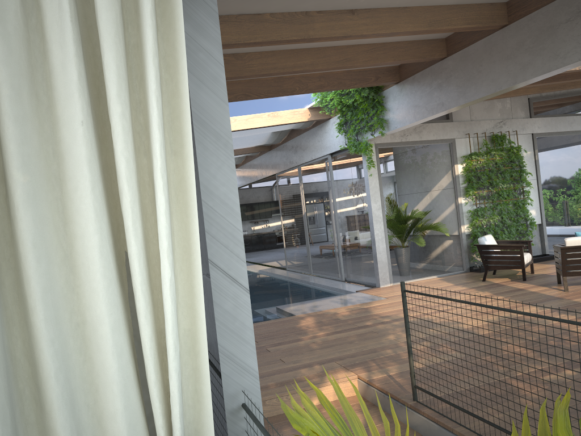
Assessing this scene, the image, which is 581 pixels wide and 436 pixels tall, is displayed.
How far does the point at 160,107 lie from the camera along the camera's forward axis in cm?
159

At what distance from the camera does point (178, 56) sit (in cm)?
165

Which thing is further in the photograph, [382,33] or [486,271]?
[486,271]

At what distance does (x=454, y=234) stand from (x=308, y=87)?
14.7 ft

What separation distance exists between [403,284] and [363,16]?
2907 millimetres

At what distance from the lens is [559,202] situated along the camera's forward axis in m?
10.9

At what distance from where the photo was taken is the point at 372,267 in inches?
380

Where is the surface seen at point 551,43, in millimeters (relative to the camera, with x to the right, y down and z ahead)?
(2736, -1827, 5268)

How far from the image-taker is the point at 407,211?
9.56 metres

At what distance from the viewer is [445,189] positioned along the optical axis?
32.4ft

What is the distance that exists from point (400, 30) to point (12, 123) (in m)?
4.67

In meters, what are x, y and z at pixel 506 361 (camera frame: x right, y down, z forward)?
(1.93, 1.28, 4.49)

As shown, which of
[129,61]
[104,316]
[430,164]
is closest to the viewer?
[104,316]

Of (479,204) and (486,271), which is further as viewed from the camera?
(479,204)

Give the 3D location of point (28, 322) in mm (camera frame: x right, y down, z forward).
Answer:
(-760, 302, 1461)

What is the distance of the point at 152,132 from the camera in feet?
5.22

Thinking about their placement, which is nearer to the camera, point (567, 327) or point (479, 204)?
point (567, 327)

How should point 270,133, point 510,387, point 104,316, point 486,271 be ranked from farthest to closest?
point 270,133 > point 486,271 > point 510,387 > point 104,316

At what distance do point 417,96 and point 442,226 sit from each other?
10.5 ft

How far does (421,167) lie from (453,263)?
1989 millimetres

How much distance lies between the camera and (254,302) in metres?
9.72

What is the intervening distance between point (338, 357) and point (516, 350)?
170 centimetres

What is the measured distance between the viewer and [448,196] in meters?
9.89
